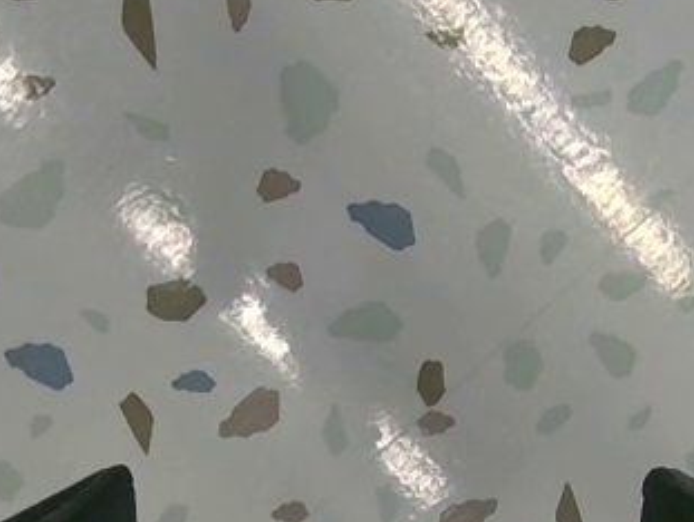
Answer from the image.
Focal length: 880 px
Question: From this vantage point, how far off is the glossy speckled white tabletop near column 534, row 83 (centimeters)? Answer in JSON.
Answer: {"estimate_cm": 23.3}

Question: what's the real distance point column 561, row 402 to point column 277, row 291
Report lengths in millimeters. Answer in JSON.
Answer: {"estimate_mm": 88}

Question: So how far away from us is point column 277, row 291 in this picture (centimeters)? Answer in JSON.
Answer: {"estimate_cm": 24.3}

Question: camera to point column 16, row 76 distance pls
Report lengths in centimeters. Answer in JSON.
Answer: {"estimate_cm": 23.1}

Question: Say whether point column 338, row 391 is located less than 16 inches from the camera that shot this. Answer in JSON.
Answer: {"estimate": true}

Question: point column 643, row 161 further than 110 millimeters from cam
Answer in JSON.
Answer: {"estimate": true}

